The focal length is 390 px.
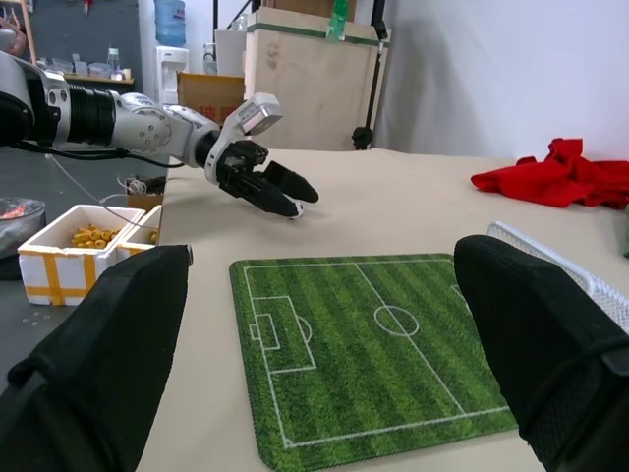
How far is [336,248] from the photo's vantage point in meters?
0.398

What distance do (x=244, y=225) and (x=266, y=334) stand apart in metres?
0.183

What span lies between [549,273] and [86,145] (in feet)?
1.494

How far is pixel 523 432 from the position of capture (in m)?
0.073

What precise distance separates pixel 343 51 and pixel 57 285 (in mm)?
1224

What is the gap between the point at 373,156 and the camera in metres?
0.790

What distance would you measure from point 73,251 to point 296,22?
1023 mm

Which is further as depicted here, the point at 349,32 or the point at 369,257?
the point at 349,32

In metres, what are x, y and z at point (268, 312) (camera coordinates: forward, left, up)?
(0.288, 0.031, -0.058)

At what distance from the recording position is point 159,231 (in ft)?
1.274

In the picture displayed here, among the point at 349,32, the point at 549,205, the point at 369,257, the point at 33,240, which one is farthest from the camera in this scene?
the point at 33,240

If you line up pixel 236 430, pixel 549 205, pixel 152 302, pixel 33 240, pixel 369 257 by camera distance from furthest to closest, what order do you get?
pixel 33 240 > pixel 549 205 > pixel 369 257 > pixel 236 430 > pixel 152 302

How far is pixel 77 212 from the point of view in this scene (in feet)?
5.058

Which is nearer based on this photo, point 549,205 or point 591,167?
point 549,205

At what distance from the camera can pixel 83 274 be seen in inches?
51.87

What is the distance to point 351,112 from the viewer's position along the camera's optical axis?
4.019 feet

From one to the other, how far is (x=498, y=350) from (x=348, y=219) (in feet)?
1.296

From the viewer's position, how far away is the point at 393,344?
27.0 cm

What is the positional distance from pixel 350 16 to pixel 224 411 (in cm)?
125.3

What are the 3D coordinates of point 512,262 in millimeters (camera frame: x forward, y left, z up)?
(77, -41, -5)

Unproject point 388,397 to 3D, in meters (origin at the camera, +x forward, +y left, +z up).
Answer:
(0.226, -0.046, -0.096)

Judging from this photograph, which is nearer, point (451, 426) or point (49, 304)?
point (451, 426)

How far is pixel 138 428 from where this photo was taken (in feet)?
0.229
